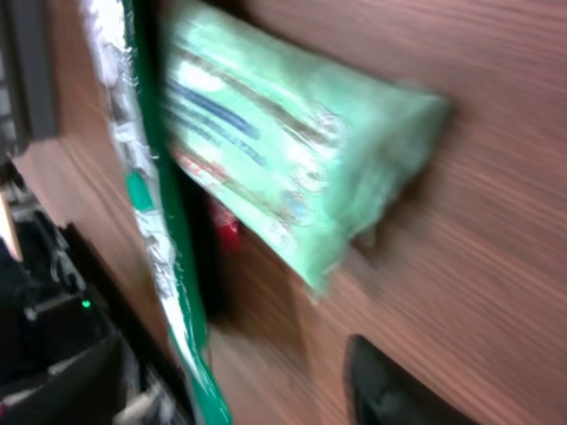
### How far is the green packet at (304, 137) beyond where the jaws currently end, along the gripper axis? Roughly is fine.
Around 5 cm

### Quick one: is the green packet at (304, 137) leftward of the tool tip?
No

